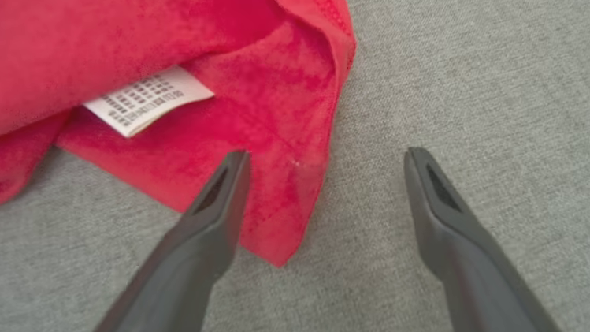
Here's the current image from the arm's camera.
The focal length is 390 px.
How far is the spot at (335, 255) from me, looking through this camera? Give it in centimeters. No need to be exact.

12 centimeters.

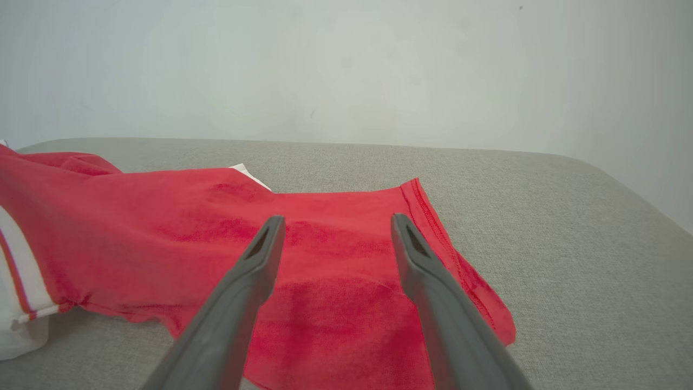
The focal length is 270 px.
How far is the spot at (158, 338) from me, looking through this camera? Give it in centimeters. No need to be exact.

17 centimeters.

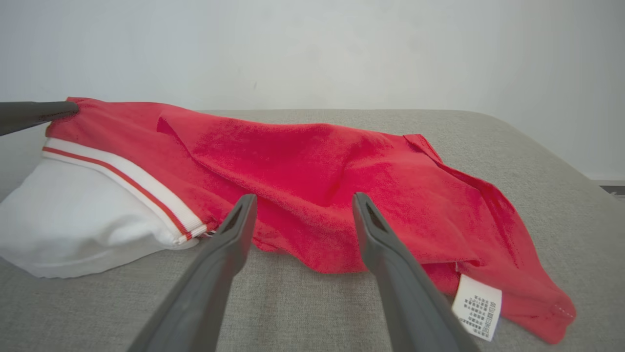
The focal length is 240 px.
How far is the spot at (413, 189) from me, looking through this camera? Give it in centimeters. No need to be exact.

19 centimeters.

